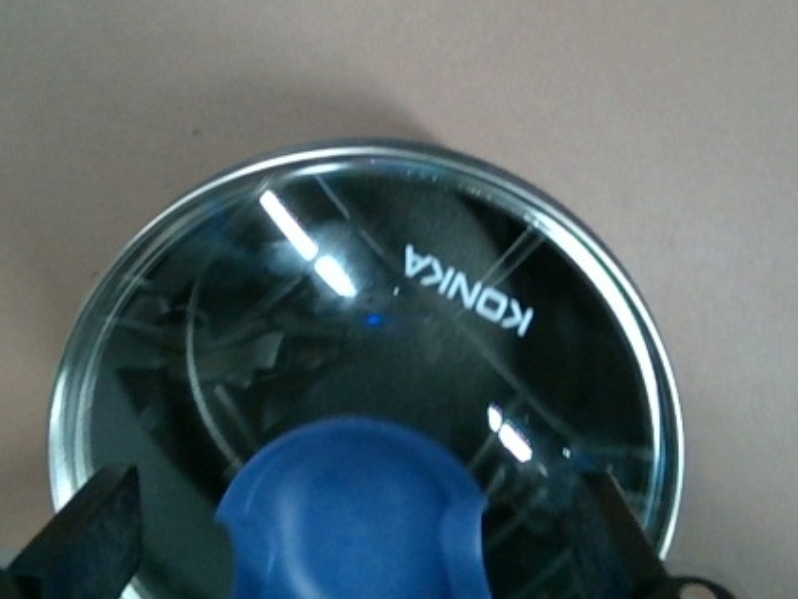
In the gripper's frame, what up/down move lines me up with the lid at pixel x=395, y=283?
Up 0.046 metres.
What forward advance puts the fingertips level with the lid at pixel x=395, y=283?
0.039 metres.
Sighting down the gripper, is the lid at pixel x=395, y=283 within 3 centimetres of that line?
No.
